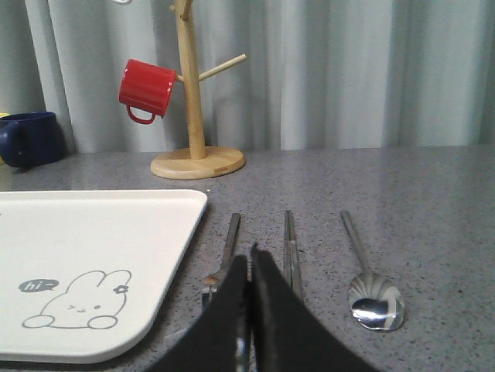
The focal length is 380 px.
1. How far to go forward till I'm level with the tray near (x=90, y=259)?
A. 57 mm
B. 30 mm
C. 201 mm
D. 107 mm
C.
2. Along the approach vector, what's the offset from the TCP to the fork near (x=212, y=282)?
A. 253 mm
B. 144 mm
B.
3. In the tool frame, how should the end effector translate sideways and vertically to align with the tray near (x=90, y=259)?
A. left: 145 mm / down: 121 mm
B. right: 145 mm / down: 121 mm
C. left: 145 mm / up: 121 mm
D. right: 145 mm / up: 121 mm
A.
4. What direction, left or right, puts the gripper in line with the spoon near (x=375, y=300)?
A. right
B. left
A.
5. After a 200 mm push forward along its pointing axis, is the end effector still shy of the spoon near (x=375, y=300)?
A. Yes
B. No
B.
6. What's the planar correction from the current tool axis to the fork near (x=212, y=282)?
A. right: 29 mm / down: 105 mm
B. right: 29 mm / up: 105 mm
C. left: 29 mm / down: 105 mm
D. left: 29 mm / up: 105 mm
C.
